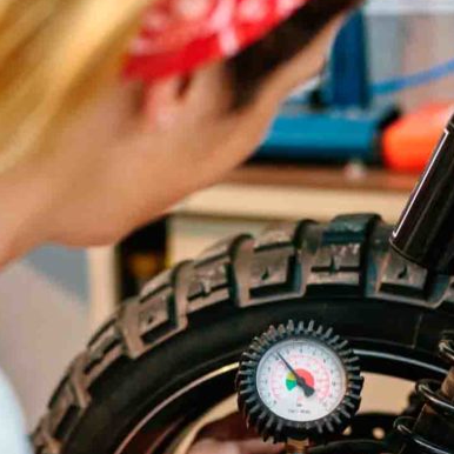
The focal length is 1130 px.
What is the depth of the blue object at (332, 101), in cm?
161.3
